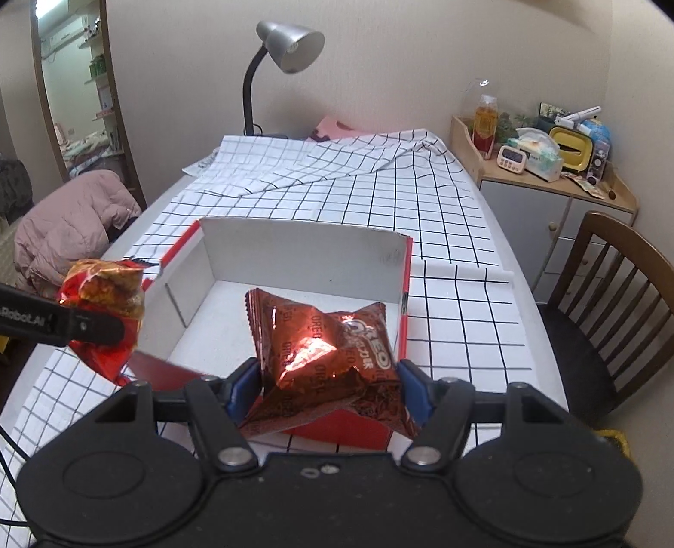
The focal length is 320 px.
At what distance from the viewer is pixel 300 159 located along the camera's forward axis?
2.664 feet

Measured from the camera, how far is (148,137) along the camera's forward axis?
41.14 inches

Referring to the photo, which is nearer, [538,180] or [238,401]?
[238,401]

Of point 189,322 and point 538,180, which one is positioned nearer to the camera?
point 189,322

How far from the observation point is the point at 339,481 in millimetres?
49

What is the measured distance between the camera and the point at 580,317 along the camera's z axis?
759mm

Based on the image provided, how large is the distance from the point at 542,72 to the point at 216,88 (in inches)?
43.79

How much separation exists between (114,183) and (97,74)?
2.24 meters

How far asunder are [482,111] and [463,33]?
30.6 cm

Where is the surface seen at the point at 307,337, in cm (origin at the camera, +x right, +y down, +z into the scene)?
(-1.2, 2.5, 12.5)

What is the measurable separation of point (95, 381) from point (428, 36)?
115.1cm

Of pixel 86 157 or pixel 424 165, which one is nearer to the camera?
pixel 424 165

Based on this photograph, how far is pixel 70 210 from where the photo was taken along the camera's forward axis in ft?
2.64

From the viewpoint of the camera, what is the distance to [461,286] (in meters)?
0.45

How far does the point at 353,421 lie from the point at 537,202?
78.6 cm

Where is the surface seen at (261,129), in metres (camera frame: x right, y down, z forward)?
(-0.245, -0.475, 0.952)

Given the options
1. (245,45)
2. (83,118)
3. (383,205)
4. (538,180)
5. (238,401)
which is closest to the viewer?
(238,401)

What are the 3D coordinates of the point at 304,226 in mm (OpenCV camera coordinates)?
(-38, -56, 379)

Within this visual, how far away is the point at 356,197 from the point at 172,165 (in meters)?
0.90

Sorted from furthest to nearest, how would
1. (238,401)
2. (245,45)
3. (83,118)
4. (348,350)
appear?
(83,118) > (245,45) > (348,350) > (238,401)

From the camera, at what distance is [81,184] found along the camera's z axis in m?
0.85

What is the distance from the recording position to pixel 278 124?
39.78 inches

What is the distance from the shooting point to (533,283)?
896mm
